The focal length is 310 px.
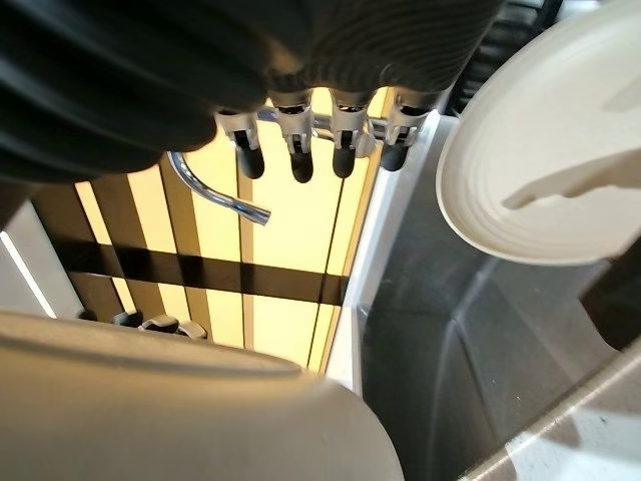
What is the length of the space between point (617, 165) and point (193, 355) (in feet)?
0.884

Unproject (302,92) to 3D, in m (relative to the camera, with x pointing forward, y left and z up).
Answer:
(0.106, 0.001, 0.054)

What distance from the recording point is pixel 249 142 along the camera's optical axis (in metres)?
0.155

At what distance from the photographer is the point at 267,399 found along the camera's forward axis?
0.516 ft

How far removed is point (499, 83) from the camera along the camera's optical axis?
0.210m

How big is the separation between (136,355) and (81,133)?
0.362ft

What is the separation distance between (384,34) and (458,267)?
54.6 cm

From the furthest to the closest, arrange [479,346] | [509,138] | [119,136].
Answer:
1. [479,346]
2. [509,138]
3. [119,136]

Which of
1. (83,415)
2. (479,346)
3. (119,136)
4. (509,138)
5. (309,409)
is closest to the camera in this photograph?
(119,136)

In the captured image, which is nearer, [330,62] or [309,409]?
[330,62]

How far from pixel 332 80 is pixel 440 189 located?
17.5cm

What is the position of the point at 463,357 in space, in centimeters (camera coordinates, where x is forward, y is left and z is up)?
(58.8, -29.2, -18.8)

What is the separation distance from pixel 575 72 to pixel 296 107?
0.191 metres

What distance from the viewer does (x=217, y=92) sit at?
0.200ft

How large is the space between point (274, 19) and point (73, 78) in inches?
1.34

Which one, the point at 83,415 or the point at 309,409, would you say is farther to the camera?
the point at 309,409

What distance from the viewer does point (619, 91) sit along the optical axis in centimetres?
18.6

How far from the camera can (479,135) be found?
8.98 inches

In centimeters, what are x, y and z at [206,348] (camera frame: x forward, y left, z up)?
(17.8, 5.5, -5.2)

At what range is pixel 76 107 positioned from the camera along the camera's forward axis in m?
0.064

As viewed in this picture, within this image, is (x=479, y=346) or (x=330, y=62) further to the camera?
(x=479, y=346)

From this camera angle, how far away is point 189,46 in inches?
2.05

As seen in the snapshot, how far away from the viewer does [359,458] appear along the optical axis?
15.3 centimetres
